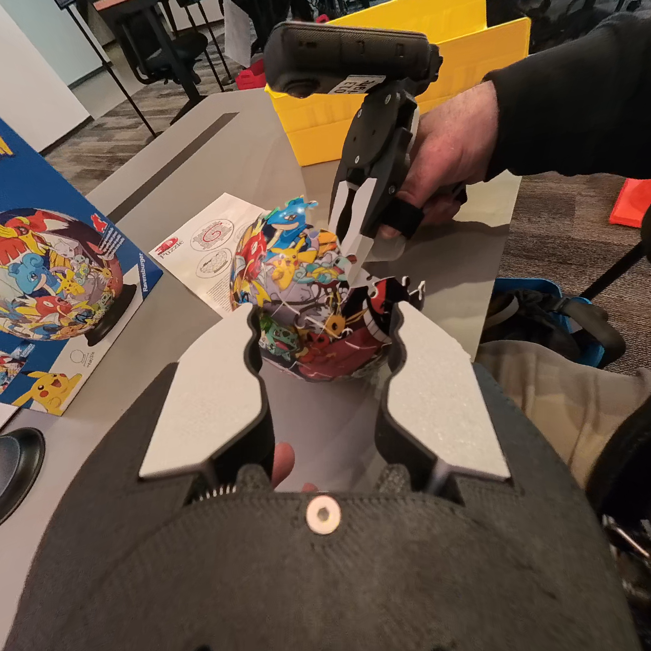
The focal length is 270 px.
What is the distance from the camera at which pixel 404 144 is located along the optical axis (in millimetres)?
188

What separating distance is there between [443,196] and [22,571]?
17.66 inches

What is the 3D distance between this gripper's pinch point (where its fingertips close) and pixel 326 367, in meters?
0.033

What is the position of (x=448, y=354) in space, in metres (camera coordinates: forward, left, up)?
(0.092, -0.041, -0.010)

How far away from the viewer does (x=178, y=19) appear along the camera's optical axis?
13.409 ft

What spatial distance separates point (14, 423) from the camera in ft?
0.932

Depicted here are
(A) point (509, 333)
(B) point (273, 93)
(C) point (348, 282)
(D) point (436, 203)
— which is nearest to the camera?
(C) point (348, 282)

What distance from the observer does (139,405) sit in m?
0.074

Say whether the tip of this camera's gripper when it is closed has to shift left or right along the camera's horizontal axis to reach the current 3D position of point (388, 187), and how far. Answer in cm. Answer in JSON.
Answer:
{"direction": "right", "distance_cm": 4.4}

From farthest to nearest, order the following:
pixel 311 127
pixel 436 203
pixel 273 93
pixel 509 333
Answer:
pixel 509 333 → pixel 311 127 → pixel 273 93 → pixel 436 203

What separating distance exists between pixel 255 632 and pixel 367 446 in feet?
0.552

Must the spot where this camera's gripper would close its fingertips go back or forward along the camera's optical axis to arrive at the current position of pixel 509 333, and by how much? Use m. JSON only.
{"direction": "forward", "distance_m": 0.509}

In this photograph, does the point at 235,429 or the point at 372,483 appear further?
the point at 372,483

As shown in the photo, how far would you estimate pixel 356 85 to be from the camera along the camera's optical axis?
0.196m

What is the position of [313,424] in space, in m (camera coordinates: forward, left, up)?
(0.211, 0.009, -0.076)

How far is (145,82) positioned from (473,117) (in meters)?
3.121

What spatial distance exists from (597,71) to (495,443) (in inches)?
10.61

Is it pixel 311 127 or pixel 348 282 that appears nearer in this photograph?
pixel 348 282

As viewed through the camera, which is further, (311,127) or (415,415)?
(311,127)

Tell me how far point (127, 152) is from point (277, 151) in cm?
329.0

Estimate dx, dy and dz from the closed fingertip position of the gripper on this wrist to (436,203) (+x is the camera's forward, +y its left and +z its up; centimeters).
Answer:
(10.1, -9.9, 9.8)

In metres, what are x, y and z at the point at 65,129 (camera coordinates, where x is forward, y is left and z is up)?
(3.421, 3.259, 2.461)

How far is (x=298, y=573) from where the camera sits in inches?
1.67

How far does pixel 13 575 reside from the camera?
20.5cm

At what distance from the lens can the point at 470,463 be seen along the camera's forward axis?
6.1 cm

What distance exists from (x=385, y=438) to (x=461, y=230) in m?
0.272

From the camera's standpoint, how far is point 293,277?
0.127m
